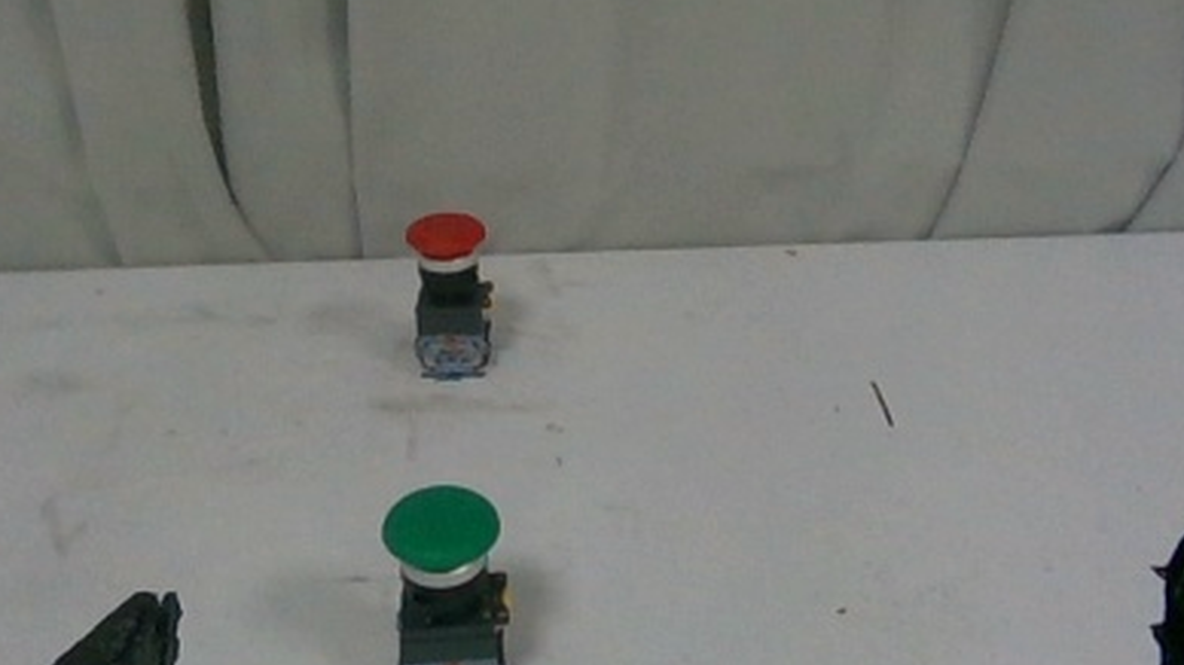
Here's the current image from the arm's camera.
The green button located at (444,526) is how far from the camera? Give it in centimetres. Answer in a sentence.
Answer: Relative to the camera, the green button located at (444,526) sits at a depth of 39.3 cm.
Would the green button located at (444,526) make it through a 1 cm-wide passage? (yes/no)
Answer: no
